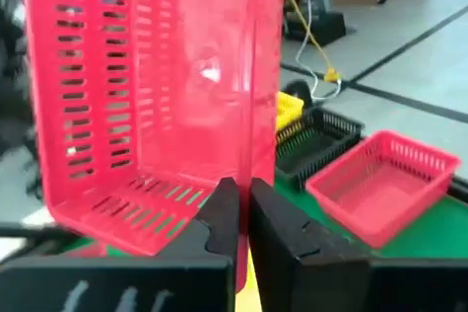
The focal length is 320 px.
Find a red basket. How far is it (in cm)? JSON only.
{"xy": [386, 180], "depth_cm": 43.5}
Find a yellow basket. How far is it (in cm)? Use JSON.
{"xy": [290, 104], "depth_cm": 59.5}
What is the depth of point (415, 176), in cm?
41.8
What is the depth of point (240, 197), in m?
0.092
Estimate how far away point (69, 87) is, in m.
0.165
